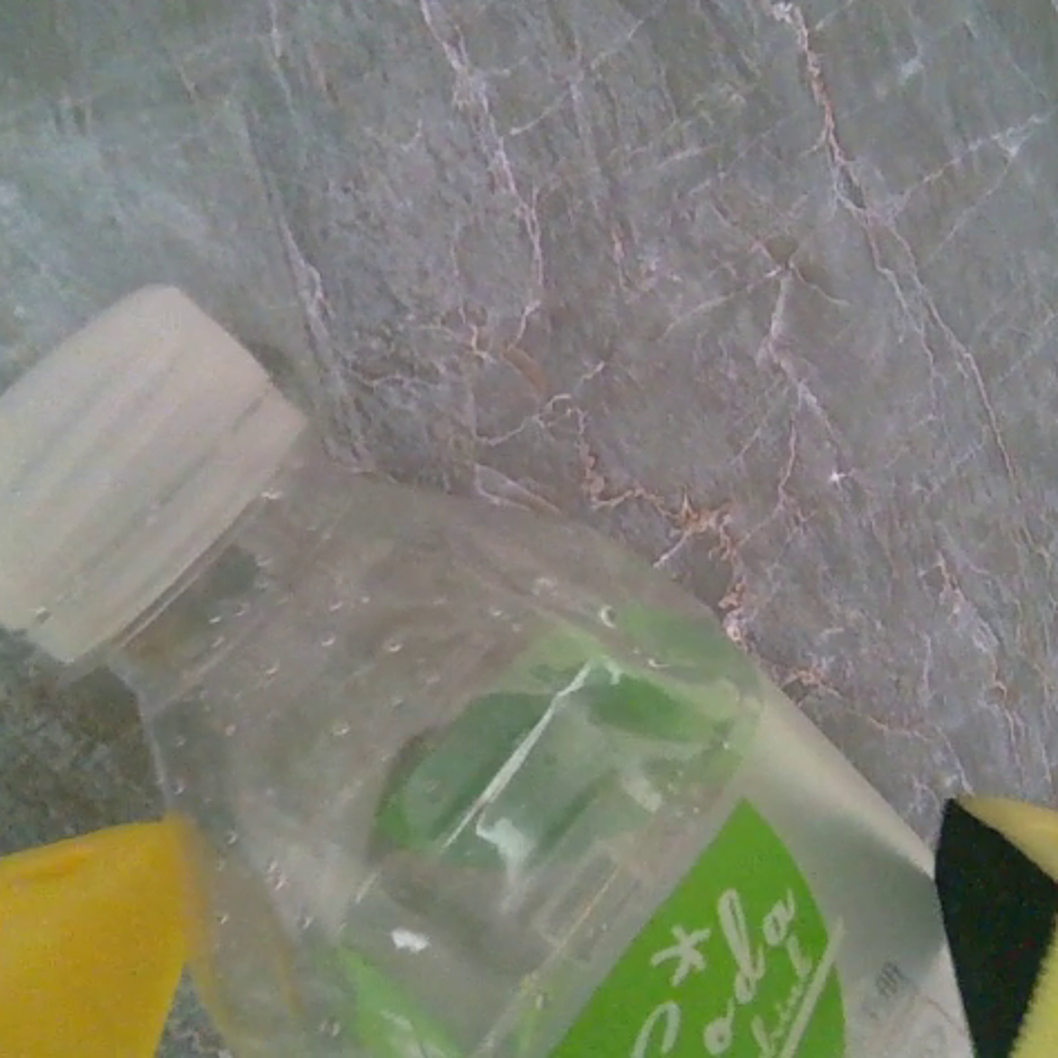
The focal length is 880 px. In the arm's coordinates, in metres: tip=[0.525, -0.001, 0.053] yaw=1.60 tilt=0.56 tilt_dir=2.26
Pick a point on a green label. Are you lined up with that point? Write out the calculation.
Green label: pixel (728, 974)
Going straight down, the gripper lands at: (557, 848)
Gap right in the picture: about 0.008 m
Gap up in the picture: about -0.005 m
Picture right, in the arm's axes = (cos(yaw), sin(yaw)) = (cos(1.60), sin(1.60)) = (-0.029, 1.000)
Picture up, in the arm's axes = (-sin(yaw), cos(yaw)) = (-1.000, -0.029)
Move = gap right * picture right + gap up * picture up = 0.008 * (-0.029, 1.000) + (-0.005) * (-1.000, -0.029) = (0.005, 0.008) m
Target = tip + move = (0.525, -0.001) + (0.005, 0.008) = (0.530, 0.007) m
Length of the move = sqrt(0.005^2 + 0.008^2) = 0.009 m
Lined up (within 0.02 m)? 0.009 < 0.02, so yes
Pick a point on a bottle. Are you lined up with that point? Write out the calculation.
Bottle: pixel (504, 810)
Going straight down, the gripper lands at: (557, 848)
Gap right in the picture: about -0.009 m
Gap up in the picture: about 0.009 m
Picture right, in the arm's axes = (cos(yaw), sin(yaw)) = (cos(1.60), sin(1.60)) = (-0.029, 1.000)
Picture up, in the arm's axes = (-sin(yaw), cos(yaw)) = (-1.000, -0.029)
Move = gap right * picture right + gap up * picture up = -0.009 * (-0.029, 1.000) + 0.009 * (-1.000, -0.029) = (-0.009, -0.009) m
Target = tip + move = (0.525, -0.001) + (-0.009, -0.009) = (0.516, -0.010) m
Length of the move = sqrt((-0.009)^2 + (-0.009)^2) = 0.013 m
Lined up (within 0.02 m)? 0.013 < 0.02, so yes
